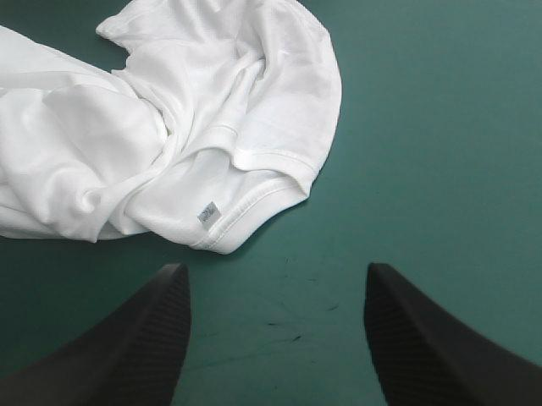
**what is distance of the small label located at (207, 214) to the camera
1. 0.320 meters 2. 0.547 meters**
1.

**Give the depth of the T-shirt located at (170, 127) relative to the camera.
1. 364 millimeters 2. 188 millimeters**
1.

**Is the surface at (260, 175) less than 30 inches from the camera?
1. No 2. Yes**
2.

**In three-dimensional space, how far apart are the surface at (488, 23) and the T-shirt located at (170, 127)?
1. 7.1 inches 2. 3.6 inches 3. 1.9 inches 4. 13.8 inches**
4.

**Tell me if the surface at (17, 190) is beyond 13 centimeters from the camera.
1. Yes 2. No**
1.

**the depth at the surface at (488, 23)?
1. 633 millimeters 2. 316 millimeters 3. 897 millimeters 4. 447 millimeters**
4.

